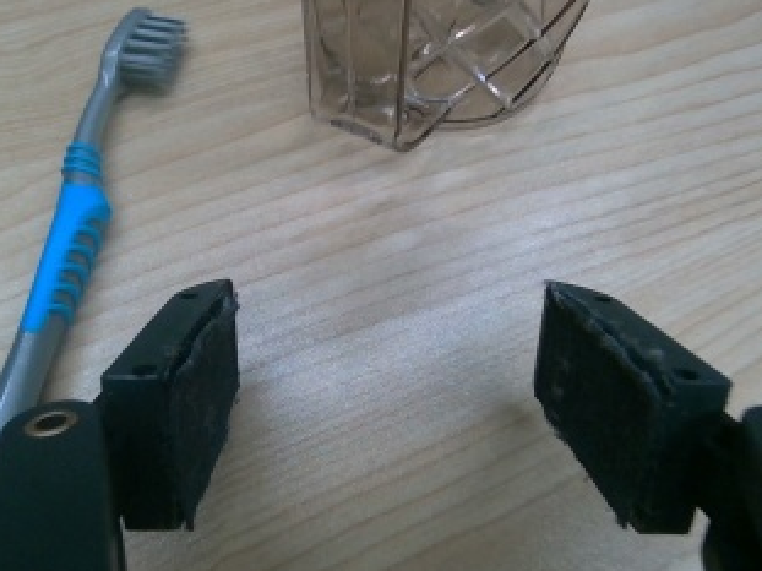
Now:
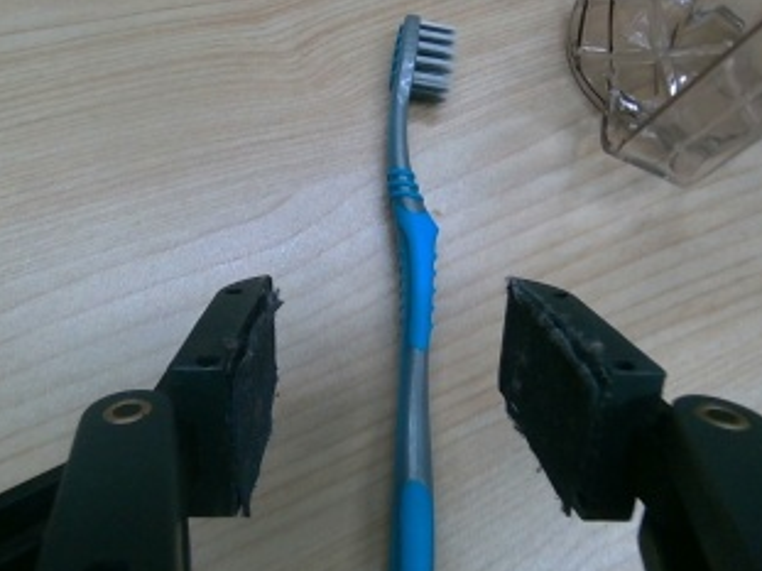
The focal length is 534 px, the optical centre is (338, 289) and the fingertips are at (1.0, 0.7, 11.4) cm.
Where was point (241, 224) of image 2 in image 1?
out of view
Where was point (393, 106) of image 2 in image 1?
[96, 87]
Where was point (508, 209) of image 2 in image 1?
[219, 191]
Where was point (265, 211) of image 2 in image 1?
out of view
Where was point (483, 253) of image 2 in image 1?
[176, 237]
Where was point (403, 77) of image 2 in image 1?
[111, 59]
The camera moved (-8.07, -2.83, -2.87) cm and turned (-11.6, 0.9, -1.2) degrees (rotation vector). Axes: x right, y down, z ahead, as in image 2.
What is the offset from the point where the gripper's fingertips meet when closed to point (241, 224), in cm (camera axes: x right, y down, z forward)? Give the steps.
In image 1: out of view, so can't triangulate
Estimated depth ≈ 14.8 cm
Right of the camera = (x - centre x) * depth / focal length = (241 - 338) * 14.8 / 534 = -2.7 cm
Down from the camera = (y - centre y) * depth / focal length = (224 - 289) * 14.8 / 534 = -1.8 cm
From the fingertips = (right, down, depth) - fingertips = (-2.7, -1.8, 14.8) - (1.0, 0.7, 11.4) = (-3.7, -2.5, 3.4) cm
Between the fingers? no
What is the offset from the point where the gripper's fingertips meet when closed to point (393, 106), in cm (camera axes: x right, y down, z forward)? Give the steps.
In image 1: (96, 87)
Lens distortion: small
With the camera's turn undone = (96, 87) rotated by (11.6, -0.9, 1.2) degrees = (65, -57)
Parallax in x = 65 - 393 = -328 px
Pixels from centre = 65 - 338 = -273 px
Depth = (focal length * move right - pixels from centre * move ahead) / parallax = (534 * (-8.07) - (-273) * (-2.87)) / (-328) = (-4309.38 - 783.51) / (-328) = -5092.89 / (-328) = 15.5 cm
Right of the camera = (x - centre x) * depth / focal length = (393 - 338) * 15.5 / 534 = 1.6 cm
Down from the camera = (y - centre y) * depth / focal length = (106 - 289) * 15.5 / 534 = -5.3 cm
From the fingertips = (right, down, depth) - fingertips = (1.6, -5.3, 15.5) - (1.0, 0.7, 11.4) = (0.6, -6.0, 4.1) cm
Between the fingers? no
